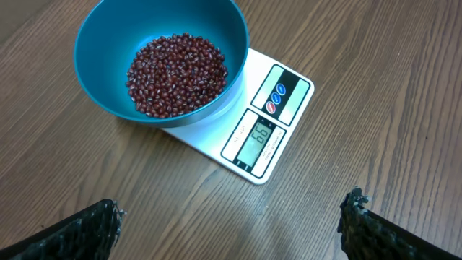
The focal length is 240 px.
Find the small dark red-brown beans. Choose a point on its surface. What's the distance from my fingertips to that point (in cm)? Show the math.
Where the fingertips would meet: pixel (229, 213), depth ≈ 9.5 cm
Small dark red-brown beans: pixel (177, 76), depth ≈ 26.7 cm
Forward = object depth − fingertip depth = 26.7 − 9.5 = 17.2 cm
Right of the fingertips ≈ -6.2 cm
Down from the fingertips ≈ -9.6 cm
Straight-line distance = √(forward² + right² + down²) = √(17.2² + (-6.2)² + (-9.6)²) = 20.7 cm
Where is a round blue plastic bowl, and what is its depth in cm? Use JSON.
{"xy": [108, 43], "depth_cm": 25.9}
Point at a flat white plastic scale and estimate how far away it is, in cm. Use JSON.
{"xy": [260, 133], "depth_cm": 28.0}
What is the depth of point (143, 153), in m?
0.29
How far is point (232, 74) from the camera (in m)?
0.27
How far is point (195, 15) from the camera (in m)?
0.28
